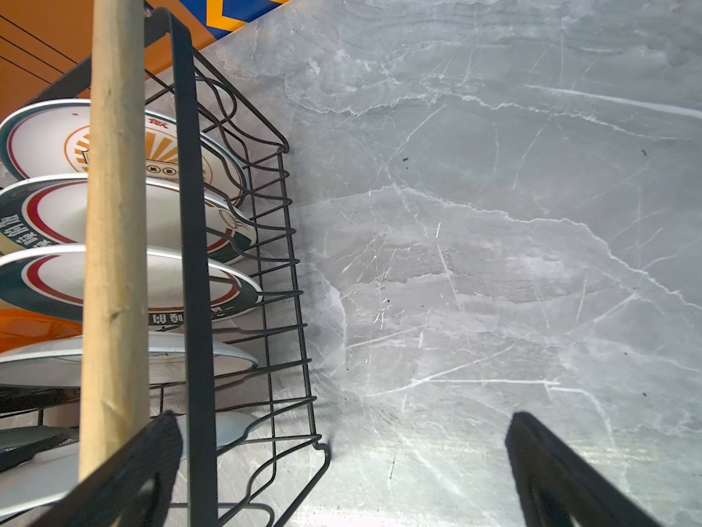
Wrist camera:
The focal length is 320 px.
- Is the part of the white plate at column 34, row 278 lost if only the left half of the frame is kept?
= no
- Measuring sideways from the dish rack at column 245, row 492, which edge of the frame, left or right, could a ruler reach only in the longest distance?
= right
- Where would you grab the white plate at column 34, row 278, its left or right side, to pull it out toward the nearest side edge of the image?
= left
